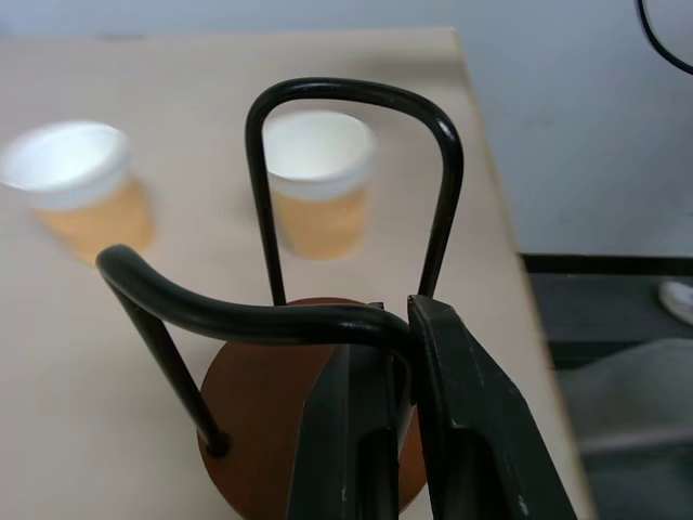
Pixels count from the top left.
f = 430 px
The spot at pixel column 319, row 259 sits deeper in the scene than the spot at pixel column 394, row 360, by 22 cm.
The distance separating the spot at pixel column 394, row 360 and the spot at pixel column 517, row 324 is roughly 21 cm.
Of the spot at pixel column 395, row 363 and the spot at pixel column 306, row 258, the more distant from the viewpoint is the spot at pixel column 306, row 258.
